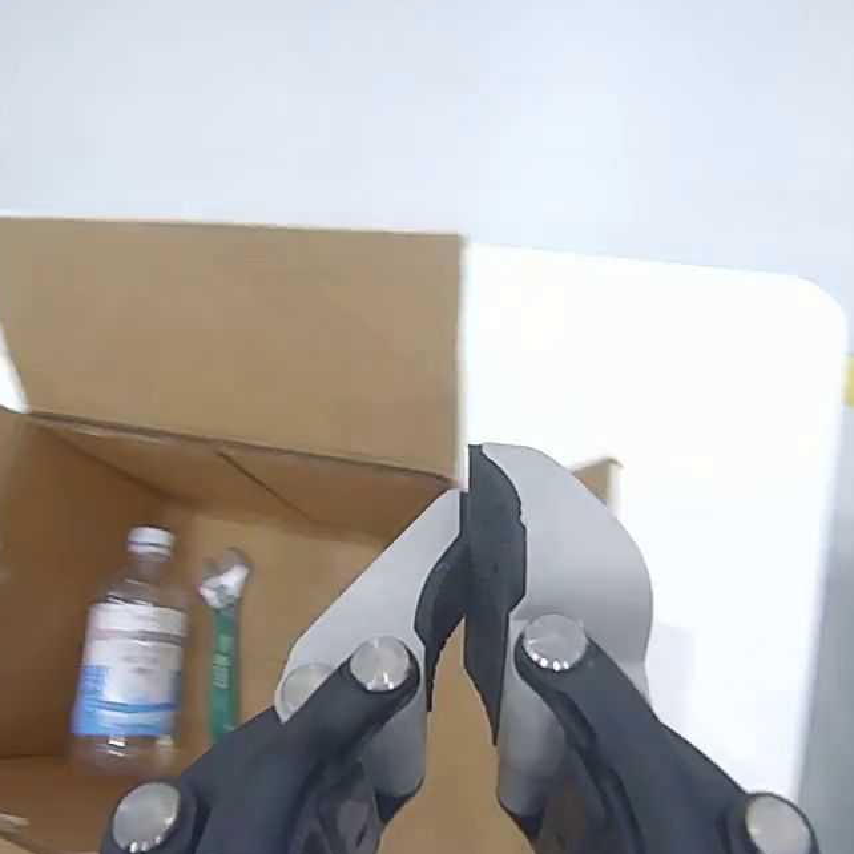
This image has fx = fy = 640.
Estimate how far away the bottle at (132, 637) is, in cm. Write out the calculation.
Actual size ≈ 17.7 cm
Opposite edges: (120, 775), (143, 527)
Size in the image = sqrt((143 - 120)^2 + (775 - 527)^2) = 249 px
Distance = focal length * actual size / size in the image = 640 * 17.7 / 249 = 45.5 cm
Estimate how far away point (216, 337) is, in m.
0.339
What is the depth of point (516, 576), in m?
0.099
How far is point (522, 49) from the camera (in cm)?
150.5
